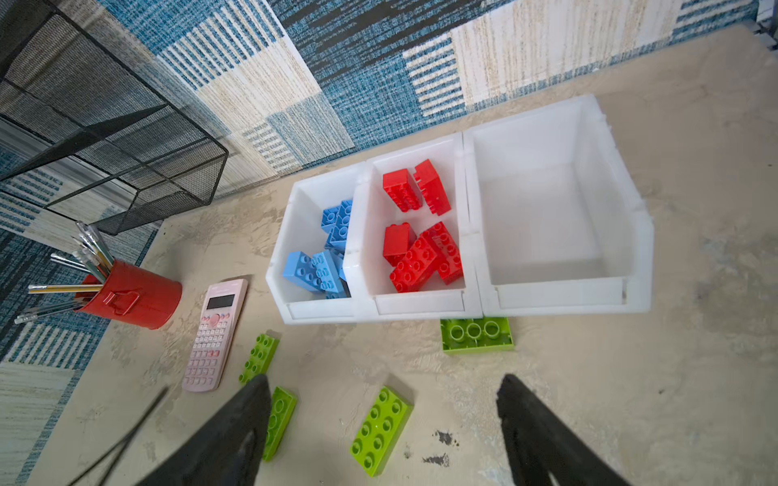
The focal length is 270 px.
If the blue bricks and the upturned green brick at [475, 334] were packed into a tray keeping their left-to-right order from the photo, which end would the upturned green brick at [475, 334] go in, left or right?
right
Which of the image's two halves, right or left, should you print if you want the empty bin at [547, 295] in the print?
right
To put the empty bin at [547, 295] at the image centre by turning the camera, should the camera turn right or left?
right
